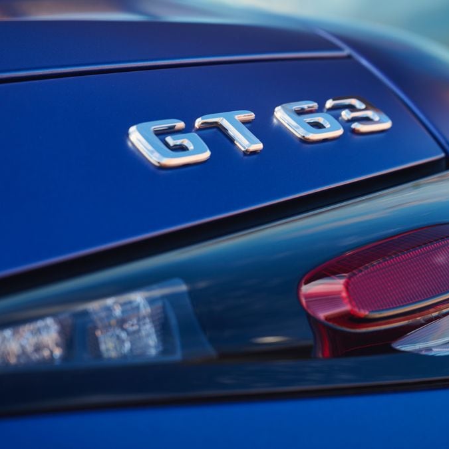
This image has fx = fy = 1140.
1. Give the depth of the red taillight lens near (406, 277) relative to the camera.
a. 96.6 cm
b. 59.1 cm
b. 59.1 cm
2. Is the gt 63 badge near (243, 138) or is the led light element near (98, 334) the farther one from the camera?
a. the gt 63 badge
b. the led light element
a. the gt 63 badge
